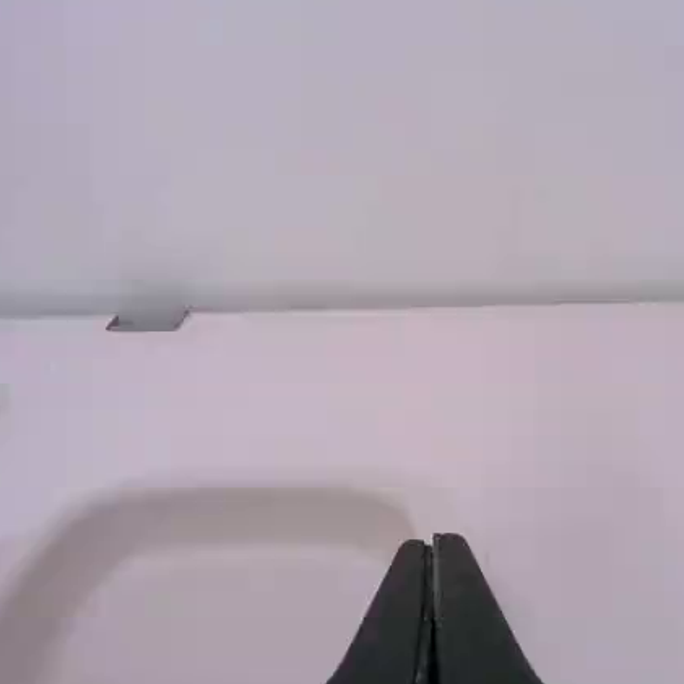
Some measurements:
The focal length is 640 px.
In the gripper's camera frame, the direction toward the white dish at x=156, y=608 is down.
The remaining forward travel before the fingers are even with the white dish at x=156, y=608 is 15.0 cm.
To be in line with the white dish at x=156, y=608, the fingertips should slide 13.7 cm left.
